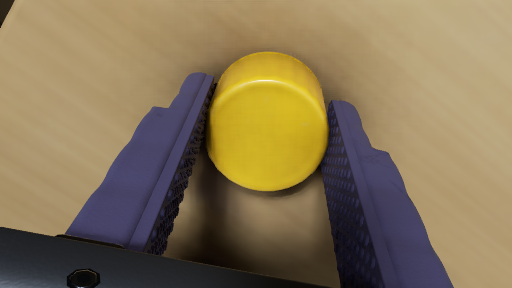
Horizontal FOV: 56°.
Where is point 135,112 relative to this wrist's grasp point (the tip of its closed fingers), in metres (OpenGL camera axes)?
(-0.061, 0.001, -0.014)

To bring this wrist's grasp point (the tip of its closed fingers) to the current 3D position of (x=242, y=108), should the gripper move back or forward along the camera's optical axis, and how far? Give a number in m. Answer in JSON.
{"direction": "back", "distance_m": 0.028}

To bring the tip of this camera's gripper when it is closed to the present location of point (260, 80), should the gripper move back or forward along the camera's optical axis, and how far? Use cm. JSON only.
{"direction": "back", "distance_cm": 3.3}

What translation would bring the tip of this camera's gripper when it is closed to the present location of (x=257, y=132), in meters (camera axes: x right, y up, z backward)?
(-0.004, -0.009, 0.024)

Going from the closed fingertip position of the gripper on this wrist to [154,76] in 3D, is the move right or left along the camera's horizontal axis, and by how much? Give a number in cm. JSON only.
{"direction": "left", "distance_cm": 5.0}

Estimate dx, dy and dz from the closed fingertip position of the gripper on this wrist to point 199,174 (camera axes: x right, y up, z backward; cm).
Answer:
(-3.3, -2.8, -2.6)

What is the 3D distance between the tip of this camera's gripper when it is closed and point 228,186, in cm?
4.8

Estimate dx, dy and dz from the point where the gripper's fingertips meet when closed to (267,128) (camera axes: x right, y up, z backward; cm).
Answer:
(-0.1, -0.8, 2.5)

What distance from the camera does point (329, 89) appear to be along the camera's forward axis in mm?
213

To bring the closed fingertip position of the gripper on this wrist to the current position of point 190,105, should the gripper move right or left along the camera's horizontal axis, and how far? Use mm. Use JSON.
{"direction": "left", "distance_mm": 28}

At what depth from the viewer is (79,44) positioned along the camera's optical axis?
20.9 centimetres

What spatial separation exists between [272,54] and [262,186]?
0.056 metres

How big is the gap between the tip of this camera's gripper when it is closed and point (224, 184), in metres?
0.048

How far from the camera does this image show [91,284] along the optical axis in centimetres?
7.0

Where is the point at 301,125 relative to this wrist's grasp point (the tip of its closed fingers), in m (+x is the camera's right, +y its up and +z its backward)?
(0.012, -0.006, 0.026)

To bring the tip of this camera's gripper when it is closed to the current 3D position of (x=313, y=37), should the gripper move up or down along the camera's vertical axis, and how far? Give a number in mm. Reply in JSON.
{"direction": "up", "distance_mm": 32}

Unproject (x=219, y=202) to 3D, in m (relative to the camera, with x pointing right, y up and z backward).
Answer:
(-0.018, -0.029, -0.240)

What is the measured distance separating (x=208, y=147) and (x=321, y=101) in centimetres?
4.8

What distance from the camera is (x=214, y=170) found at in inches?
9.15

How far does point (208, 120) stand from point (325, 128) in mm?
44
